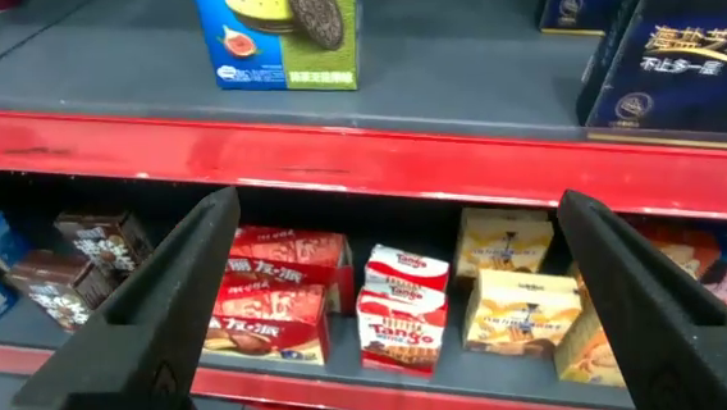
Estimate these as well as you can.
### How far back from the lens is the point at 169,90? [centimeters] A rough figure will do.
Roughly 29 centimeters.

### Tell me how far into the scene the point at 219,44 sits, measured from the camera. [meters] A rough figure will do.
Roughly 0.26 meters.

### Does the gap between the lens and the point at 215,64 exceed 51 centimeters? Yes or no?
No.

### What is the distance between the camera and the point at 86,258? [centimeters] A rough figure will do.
Roughly 54 centimeters.

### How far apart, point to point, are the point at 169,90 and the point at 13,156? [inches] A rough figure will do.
Roughly 5 inches.

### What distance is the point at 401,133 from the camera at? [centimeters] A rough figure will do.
Roughly 26 centimeters.

